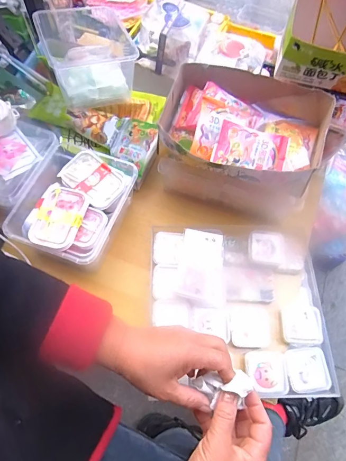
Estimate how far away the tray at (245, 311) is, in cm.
46.8
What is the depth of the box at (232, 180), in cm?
50.4
